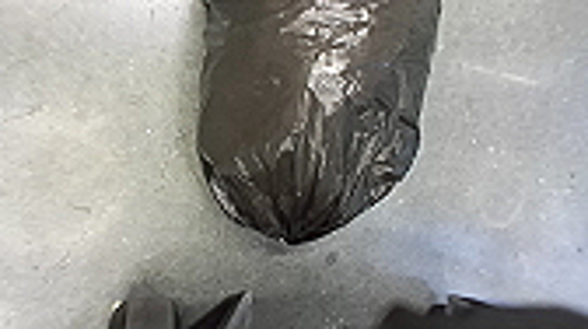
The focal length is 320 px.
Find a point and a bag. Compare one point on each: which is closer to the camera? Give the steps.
Point: at (292, 229), depth ≈ 36.0 cm
Bag: at (316, 124), depth ≈ 27.6 cm
Comparison: 27.6 < 36.0
Closer: bag
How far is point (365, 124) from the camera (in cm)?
30.2
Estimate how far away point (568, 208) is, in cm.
89.8
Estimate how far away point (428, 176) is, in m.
0.648
